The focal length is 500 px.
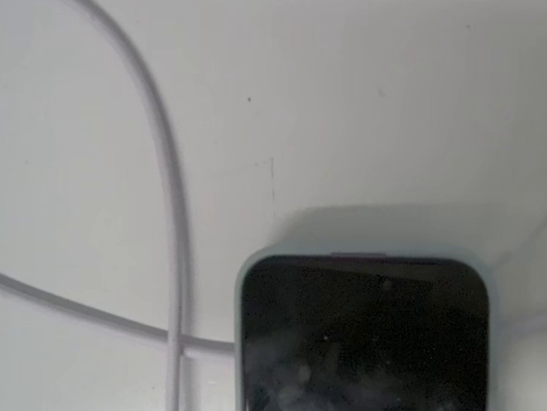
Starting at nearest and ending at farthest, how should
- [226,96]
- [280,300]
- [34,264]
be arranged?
[280,300], [226,96], [34,264]

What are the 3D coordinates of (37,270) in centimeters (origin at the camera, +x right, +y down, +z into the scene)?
(-8.0, 2.2, 19.1)

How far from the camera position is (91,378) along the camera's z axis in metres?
0.18

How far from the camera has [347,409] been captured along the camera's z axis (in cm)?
13.7

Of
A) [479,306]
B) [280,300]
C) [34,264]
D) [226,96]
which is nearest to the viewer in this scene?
[479,306]

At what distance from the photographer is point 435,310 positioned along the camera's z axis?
0.13m

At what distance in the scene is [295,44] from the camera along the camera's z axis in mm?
161

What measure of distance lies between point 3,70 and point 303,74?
108 mm

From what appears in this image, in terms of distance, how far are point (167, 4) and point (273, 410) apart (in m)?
0.12

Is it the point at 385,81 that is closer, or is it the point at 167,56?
the point at 385,81

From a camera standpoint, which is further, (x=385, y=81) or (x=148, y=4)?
(x=148, y=4)

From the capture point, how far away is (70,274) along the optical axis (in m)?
0.19

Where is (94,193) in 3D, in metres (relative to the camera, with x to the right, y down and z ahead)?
(-0.058, -0.003, 0.184)

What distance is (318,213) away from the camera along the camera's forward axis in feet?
0.52

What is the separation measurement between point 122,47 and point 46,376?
10.8 centimetres

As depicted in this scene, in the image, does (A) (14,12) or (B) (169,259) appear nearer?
(B) (169,259)

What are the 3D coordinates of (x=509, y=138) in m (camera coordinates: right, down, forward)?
(0.068, -0.018, 0.138)

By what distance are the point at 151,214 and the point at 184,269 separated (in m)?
0.02

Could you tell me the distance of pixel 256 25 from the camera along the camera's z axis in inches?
6.53

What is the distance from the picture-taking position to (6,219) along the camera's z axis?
196 mm

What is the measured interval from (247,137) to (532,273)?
95mm

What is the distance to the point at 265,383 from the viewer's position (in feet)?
0.48

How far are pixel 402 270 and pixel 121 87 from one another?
110 mm
